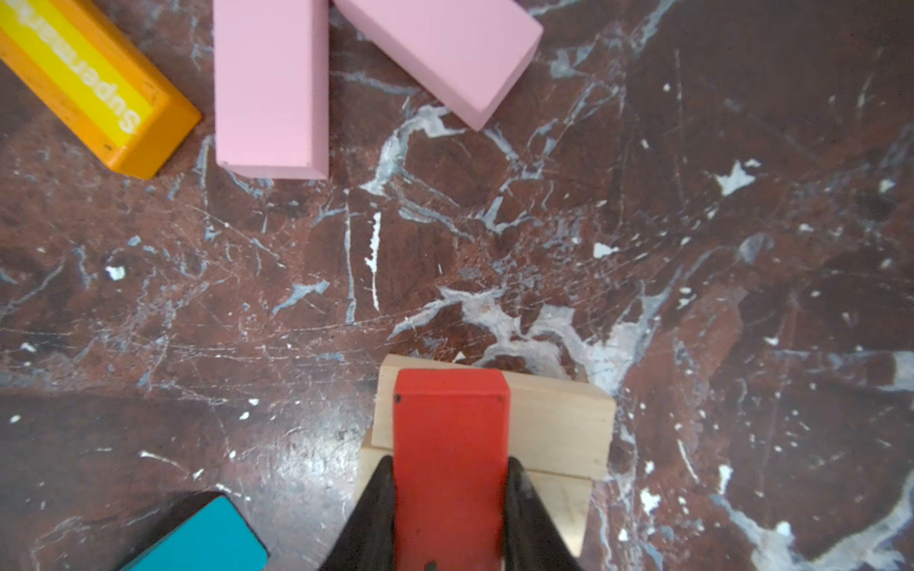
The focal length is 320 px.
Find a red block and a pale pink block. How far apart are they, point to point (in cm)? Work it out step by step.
Red block: pixel (452, 407), depth ~ 8.2 cm
Pale pink block: pixel (271, 38), depth ~ 9.4 cm
Gap across the image ~ 11.0 cm
Depth gap = 9.4 - 8.2 = 1.2 cm
Straight-line distance = sqrt(gap across the image**2 + depth gap**2) = sqrt(11.0**2 + 1.2**2) = 11.1 cm
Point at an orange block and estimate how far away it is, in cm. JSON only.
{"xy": [68, 52], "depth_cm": 9.6}
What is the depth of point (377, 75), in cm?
11.0
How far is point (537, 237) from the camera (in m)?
0.113
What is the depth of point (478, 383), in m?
0.086
